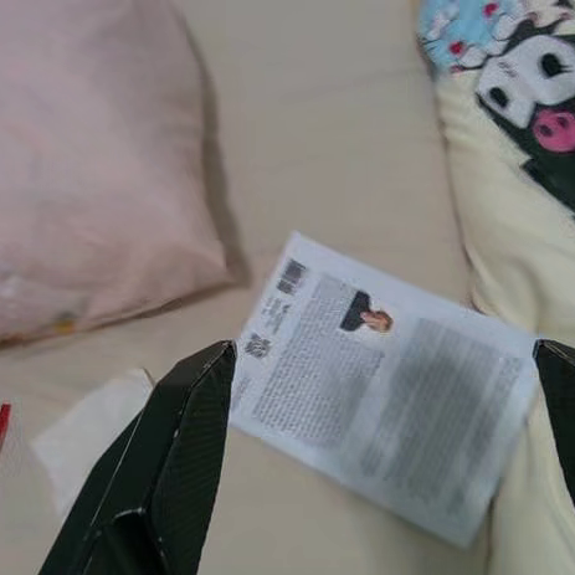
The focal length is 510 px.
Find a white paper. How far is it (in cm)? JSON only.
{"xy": [407, 410], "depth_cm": 33.7}
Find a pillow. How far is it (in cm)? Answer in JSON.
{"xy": [80, 226], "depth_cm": 33.5}
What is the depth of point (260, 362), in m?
0.357
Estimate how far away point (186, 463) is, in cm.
7.9
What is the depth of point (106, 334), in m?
0.387
